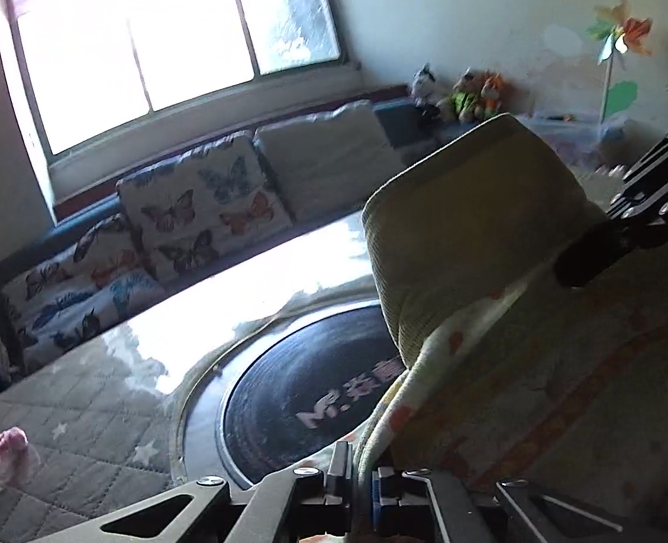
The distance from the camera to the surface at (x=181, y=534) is 0.06 m.
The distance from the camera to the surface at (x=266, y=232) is 1.79 m.
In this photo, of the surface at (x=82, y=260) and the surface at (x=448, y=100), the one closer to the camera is the surface at (x=82, y=260).
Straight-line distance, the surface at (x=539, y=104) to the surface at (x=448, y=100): 0.49 m.
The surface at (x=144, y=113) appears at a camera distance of 2.38 m.
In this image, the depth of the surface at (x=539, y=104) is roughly 1.81 m.
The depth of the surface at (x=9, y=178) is 1.49 m.
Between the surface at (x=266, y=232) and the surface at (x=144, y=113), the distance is 1.34 m.
